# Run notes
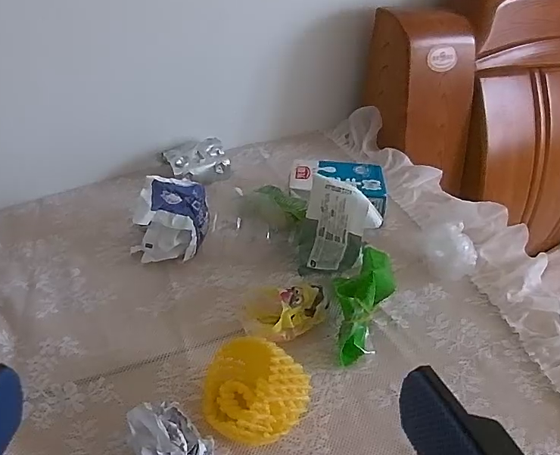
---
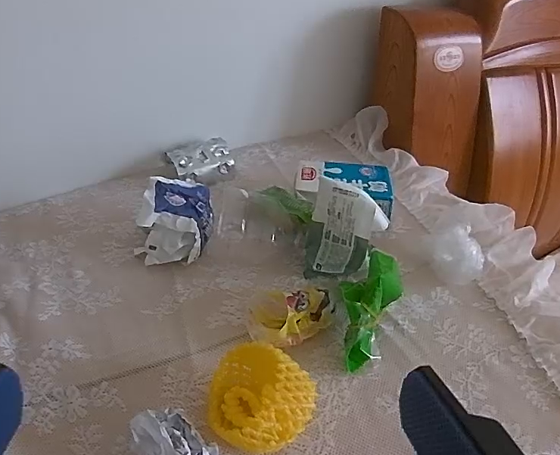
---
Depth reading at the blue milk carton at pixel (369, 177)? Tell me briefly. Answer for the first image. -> It's roughly 52.0 cm from the lens.
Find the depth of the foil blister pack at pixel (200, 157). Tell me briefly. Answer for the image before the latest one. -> The foil blister pack at pixel (200, 157) sits about 57.0 cm away.
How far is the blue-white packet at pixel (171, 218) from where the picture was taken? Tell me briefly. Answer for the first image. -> The depth is 43.8 cm.
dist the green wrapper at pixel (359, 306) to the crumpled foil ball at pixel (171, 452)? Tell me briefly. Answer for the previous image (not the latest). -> Around 18.8 cm, point to point.
